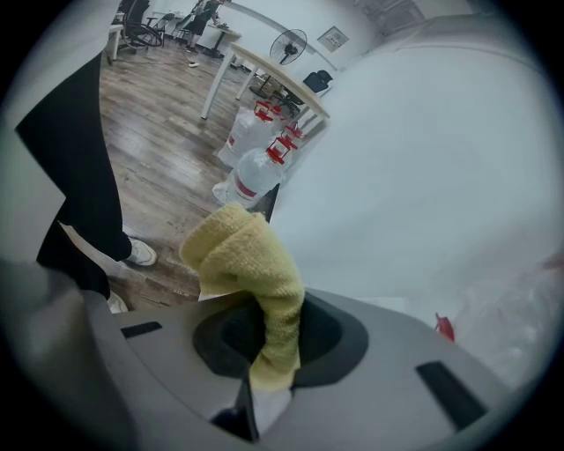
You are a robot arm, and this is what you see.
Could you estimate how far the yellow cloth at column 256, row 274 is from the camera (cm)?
7.4 centimetres
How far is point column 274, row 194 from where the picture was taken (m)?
1.195 metres
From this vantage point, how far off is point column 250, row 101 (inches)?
66.0 inches
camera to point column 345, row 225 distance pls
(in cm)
45.3 centimetres
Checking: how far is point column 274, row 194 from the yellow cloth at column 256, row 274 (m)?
1.156 metres
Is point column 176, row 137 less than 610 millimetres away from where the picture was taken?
no
